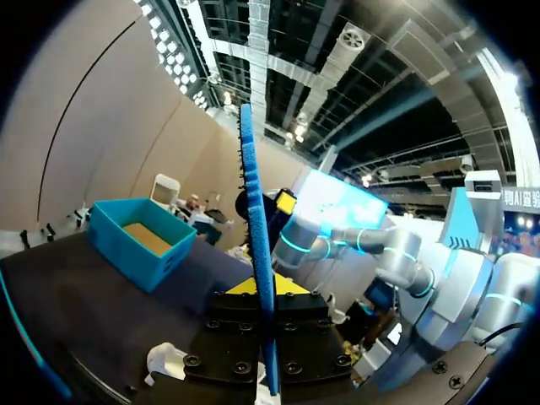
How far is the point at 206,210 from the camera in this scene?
2.015m

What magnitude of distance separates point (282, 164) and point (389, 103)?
3.321 m

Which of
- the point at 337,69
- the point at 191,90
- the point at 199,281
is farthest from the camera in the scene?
the point at 191,90

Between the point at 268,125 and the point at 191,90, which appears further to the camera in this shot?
the point at 268,125

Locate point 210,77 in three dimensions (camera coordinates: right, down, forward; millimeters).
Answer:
(-2036, -4576, 4831)

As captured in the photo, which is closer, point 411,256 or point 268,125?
point 411,256

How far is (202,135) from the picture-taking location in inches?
96.40

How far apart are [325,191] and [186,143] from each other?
2029 mm

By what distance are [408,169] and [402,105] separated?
2.421 meters

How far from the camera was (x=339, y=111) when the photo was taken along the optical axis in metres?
4.587

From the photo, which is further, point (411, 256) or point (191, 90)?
point (191, 90)

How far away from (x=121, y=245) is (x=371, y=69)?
4754 millimetres

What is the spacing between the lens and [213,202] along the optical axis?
84.17 inches

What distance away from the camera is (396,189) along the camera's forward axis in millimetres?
5426

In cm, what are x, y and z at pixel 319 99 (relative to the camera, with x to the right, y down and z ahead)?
(140.2, -293.9, 412.8)

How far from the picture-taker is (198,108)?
2.142 meters

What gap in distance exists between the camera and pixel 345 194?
6.336 feet

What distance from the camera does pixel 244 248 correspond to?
74.63 inches

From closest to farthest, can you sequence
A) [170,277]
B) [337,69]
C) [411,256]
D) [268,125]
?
[411,256] < [170,277] < [337,69] < [268,125]

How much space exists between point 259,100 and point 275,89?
73.6 cm

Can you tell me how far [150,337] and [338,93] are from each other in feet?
17.710

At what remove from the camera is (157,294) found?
41.3 centimetres

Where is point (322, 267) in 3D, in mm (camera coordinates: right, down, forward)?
(740, 817, 2256)
